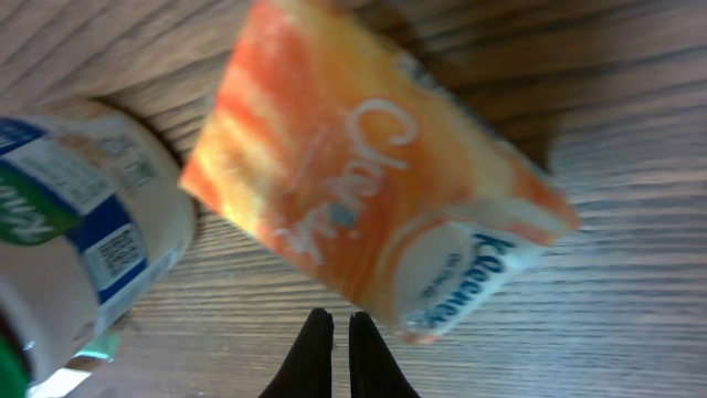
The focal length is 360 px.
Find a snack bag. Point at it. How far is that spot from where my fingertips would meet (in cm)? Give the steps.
Where the fingertips would meet: at (349, 329), depth ≈ 9.5 cm
Snack bag: at (347, 165), depth ≈ 7.2 cm
Ahead = object depth - fingertip depth = 7.2 - 9.5 = -2.3 cm
Right of the fingertips ≈ 0.0 cm
Down from the fingertips ≈ -4.1 cm
Straight-line distance = √(ahead² + right² + down²) = √((-2.3)² + 0.0² + (-4.1)²) = 4.7 cm
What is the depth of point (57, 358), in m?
0.084
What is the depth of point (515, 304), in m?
0.109
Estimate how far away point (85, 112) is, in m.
0.105
